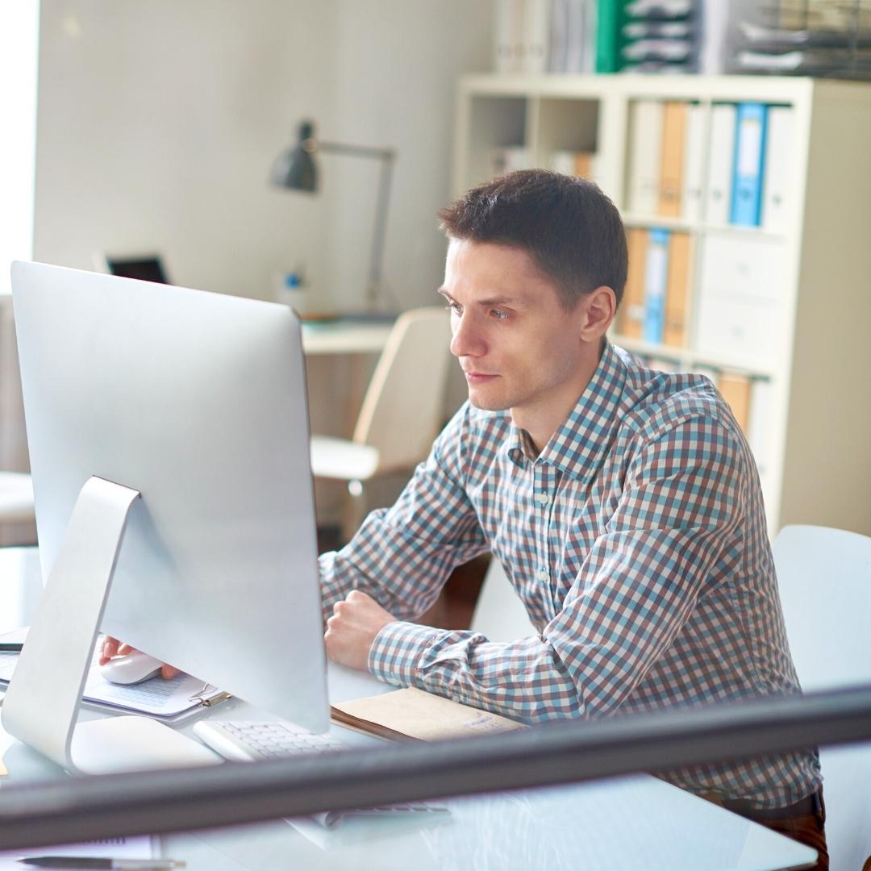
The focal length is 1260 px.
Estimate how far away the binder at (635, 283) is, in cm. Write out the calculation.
Opposite edges: (639, 228), (628, 337)
Actual size ≈ 32.1 cm
Size in the image = √((639 − 628)² + (337 − 228)²) = 110 px
Depth = focal length × actual size / size in the image = 1260 × 32.1 / 110 = 367.7 cm
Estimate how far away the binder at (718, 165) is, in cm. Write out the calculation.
Opposite edges: (724, 104), (717, 225)
Actual size ≈ 32.3 cm
Size in the image = √((724 − 717)² + (225 − 104)²) = 121 px
Depth = focal length × actual size / size in the image = 1260 × 32.3 / 121 = 336.3 cm
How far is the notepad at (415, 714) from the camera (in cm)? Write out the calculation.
Opposite edges: (330, 716), (521, 724)
Actual size ≈ 18.6 cm
Size in the image = √((521 − 330)² + (724 − 716)²) = 191 px
Depth = focal length × actual size / size in the image = 1260 × 18.6 / 191 = 122.7 cm
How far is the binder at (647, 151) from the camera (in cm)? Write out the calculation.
Opposite edges: (648, 100), (642, 216)
Actual size ≈ 33.2 cm
Size in the image = √((648 − 642)² + (216 − 100)²) = 116 px
Depth = focal length × actual size / size in the image = 1260 × 33.2 / 116 = 360.6 cm
